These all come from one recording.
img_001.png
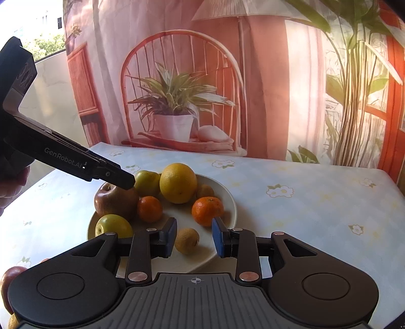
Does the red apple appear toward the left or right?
left
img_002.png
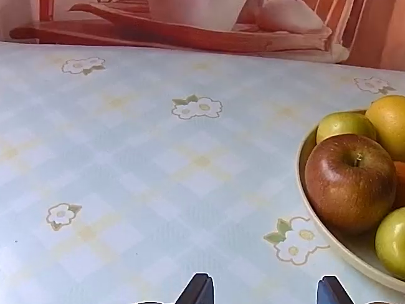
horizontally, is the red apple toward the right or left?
right
